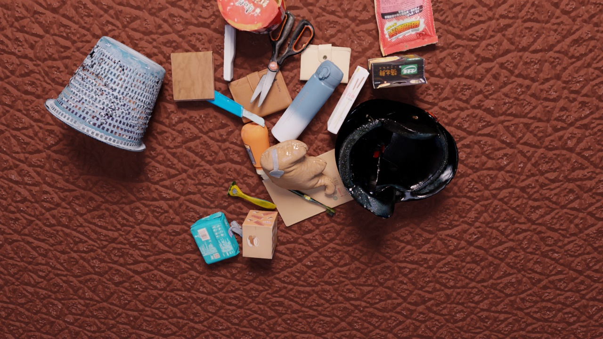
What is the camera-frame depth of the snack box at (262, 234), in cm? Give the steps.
Opposite edges: (259, 210), (259, 258)
Real size across the line of sight ≈ 12.5 cm
Apparent size = 258 - 210 = 48 px
Focal length ≈ 430 px
Distance from the camera = focal length * real size / apparent size = 430 * 12.5 / 48 = 112.0 cm
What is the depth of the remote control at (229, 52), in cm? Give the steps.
Opposite edges: (230, 25), (228, 81)
Real size across the line of sight ≈ 13.1 cm
Apparent size = sqrt((230 - 228)^2 + (81 - 25)^2) = 56 px
Distance from the camera = focal length * real size / apparent size = 430 * 13.1 / 56 = 100.6 cm
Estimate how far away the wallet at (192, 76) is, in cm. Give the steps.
Opposite edges: (192, 52), (192, 100)
Real size across the line of sight ≈ 11.6 cm
Apparent size = 100 - 52 = 48 px
Distance from the camera = focal length * real size / apparent size = 430 * 11.6 / 48 = 103.9 cm
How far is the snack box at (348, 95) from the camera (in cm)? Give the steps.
Opposite edges: (364, 68), (330, 132)
Real size across the line of sight ≈ 16.9 cm
Apparent size = sqrt((364 - 330)^2 + (132 - 68)^2) = 72 px
Distance from the camera = focal length * real size / apparent size = 430 * 16.9 / 72 = 100.9 cm
